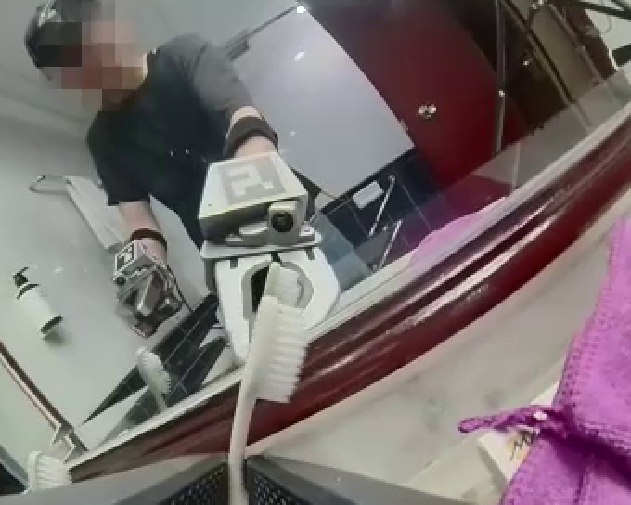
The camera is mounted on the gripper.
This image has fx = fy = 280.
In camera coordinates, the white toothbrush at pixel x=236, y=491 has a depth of 8.0 cm.
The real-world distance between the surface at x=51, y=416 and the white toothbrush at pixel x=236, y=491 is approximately 58.7 cm.
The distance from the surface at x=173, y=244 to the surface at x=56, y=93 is 102.6 cm.
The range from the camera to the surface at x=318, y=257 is 23.3 cm.
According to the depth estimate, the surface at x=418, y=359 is 11.6 cm from the camera.
